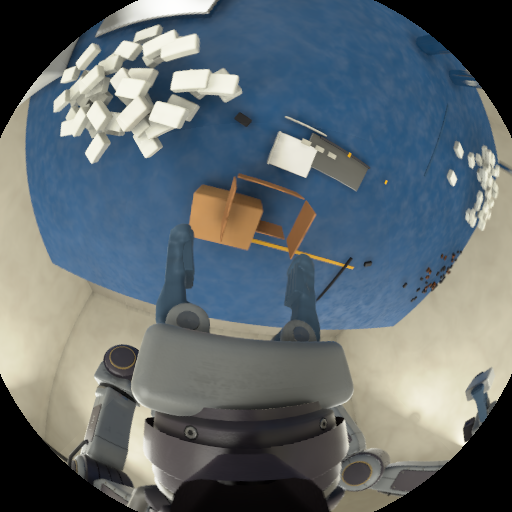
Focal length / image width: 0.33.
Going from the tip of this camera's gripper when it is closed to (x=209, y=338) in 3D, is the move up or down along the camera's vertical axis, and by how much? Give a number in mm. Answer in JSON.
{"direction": "down", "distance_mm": 28}

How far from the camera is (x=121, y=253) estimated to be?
476 mm

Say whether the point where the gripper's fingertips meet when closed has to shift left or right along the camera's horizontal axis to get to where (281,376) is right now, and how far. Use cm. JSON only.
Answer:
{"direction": "right", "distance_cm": 1.6}

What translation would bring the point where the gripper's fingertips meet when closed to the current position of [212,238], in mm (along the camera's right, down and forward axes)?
(-92, -36, 259)

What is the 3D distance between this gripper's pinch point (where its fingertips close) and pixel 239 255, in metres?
0.39

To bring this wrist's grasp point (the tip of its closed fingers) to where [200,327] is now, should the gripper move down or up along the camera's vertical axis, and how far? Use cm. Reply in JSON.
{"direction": "down", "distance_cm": 3.2}

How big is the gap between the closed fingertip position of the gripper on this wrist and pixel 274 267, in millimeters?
426

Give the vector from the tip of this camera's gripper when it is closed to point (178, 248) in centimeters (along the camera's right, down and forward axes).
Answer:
(-3.6, 0.0, -3.3)

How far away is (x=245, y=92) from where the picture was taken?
0.24 m

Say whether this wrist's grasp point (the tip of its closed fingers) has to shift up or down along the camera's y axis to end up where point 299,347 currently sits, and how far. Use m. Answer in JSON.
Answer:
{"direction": "down", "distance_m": 0.035}

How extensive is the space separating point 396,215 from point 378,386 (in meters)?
2.70

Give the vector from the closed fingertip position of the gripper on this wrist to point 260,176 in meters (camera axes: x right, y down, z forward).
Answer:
(0.019, -0.180, 0.241)

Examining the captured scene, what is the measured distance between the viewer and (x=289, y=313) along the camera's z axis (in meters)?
0.72

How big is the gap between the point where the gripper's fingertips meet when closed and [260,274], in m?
0.44

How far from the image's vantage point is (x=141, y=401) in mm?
24

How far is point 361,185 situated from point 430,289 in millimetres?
1205

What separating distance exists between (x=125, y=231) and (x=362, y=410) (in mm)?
3470

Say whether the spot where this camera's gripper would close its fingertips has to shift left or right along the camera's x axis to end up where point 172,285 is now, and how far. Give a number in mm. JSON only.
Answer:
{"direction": "left", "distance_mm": 30}

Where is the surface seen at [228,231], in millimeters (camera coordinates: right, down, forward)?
(-61, -55, 373)

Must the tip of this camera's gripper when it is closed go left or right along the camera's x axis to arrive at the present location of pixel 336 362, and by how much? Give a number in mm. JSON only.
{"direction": "right", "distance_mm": 37}
